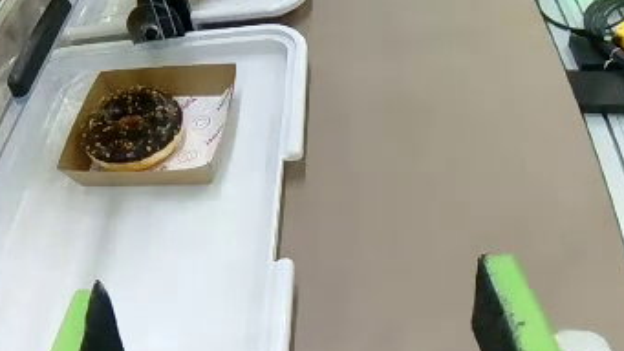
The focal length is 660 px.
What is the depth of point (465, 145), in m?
0.53
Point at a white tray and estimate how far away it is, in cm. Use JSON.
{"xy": [189, 267], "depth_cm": 48.7}
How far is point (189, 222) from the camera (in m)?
0.52
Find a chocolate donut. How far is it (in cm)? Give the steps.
Pixel: (132, 130)
Edge pixels: (83, 128), (182, 128)
Size in the image = 182 - 83 = 99 px
True size: about 9.1 cm
Depth = focal length * true size / size in the image = 660 * 9.1 / 99 = 60.7 cm
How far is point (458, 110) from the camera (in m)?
0.56
